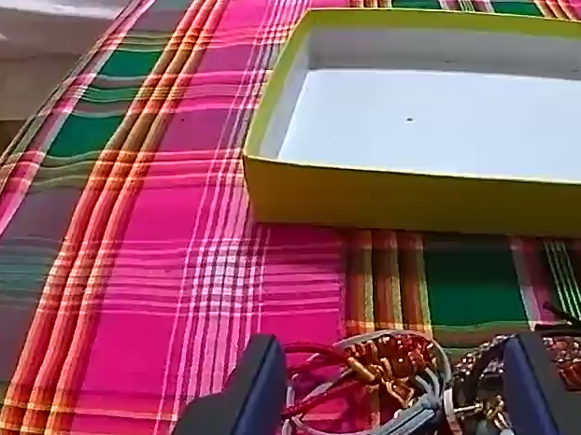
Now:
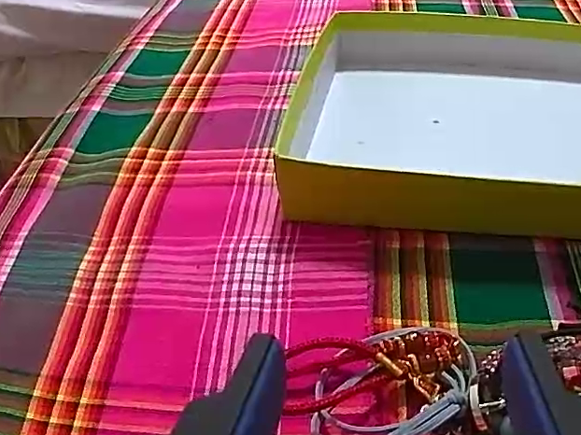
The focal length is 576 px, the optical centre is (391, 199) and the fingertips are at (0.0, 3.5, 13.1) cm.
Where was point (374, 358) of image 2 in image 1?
[345, 363]
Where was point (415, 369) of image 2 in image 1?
[388, 373]
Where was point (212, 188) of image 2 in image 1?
[182, 190]
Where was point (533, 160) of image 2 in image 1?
[511, 157]
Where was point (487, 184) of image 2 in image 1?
[464, 182]
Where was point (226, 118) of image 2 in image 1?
[197, 118]
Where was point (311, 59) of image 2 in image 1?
[283, 57]
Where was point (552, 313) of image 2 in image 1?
[529, 313]
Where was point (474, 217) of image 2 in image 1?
[450, 217]
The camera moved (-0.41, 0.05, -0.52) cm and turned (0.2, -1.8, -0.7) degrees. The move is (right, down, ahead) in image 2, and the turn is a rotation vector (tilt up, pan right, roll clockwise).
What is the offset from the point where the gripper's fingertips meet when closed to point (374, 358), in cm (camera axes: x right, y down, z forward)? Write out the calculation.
In image 1: (345, 363)
Lens distortion: small
Without the rotation = (345, 363) rotated by (-0.2, 1.8, 0.7) degrees = (361, 364)
Shift in x = 361 − 374 = -13 px
Pixels from centre = 361 − 391 = -30 px
Depth = (focal length × move right − pixels from centre × move ahead) ÷ shift = (576 × (-0.41) − (-30) × (-0.52)) ÷ (-13) = (-236.16 − 15.6) ÷ (-13) = -251.76 ÷ (-13) = 19.4 cm
Right of the camera = (x − centre x) × depth ÷ focal length = (374 − 391) × 19.4 ÷ 576 = -0.6 cm
Down from the camera = (y − centre y) × depth ÷ focal length = (358 − 199) × 19.4 ÷ 576 = 5.4 cm
Offset = (right, down, depth) − fingertips = (-0.6, 5.4, 19.4) − (0.0, 3.5, 13.1) = (-0.6, 1.9, 6.3) cm
Between the fingers? no
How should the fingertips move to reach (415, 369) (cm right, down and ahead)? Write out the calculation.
In image 1: (388, 373)
Lens distortion: too large to triangulate
Estimated depth ≈ 18.6 cm
Right of the camera ≈ 0.8 cm
Down from the camera ≈ 5.7 cm
Offset = (right, down, depth) − fingertips = (0.8, 5.7, 18.6) − (0.0, 3.5, 13.1) = (0.8, 2.2, 5.5) cm
Between the fingers? no
